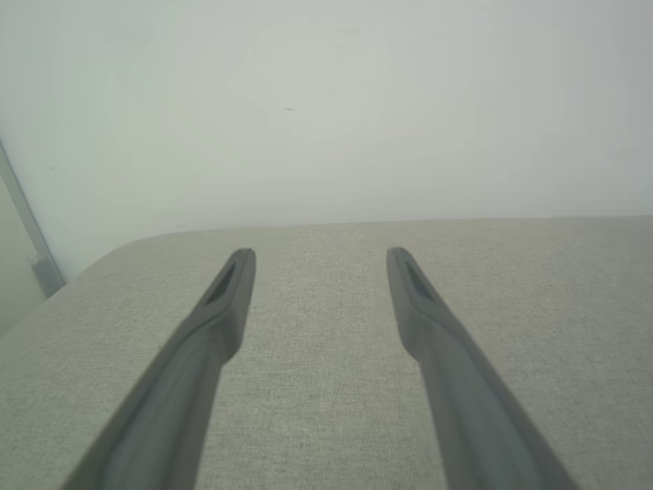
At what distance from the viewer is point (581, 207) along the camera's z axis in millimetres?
666

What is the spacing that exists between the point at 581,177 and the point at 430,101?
1.150 feet

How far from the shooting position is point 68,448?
0.758 feet

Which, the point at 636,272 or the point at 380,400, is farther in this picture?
the point at 636,272

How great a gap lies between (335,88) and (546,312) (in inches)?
19.25

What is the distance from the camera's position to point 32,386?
28.4cm

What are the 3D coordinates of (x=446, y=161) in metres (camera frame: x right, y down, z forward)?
(0.237, -0.164, 0.641)

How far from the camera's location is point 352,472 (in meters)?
0.21

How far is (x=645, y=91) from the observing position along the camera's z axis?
55.6 cm

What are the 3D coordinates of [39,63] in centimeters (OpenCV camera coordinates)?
(-54.0, -34.0, 60.0)

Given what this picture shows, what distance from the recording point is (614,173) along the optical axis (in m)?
0.63

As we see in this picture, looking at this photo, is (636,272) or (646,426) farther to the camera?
(636,272)

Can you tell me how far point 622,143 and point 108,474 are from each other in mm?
852

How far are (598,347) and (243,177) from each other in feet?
2.03

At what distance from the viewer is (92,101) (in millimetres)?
630

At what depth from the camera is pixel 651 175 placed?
62.7cm

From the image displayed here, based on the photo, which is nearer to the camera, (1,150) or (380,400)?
(380,400)
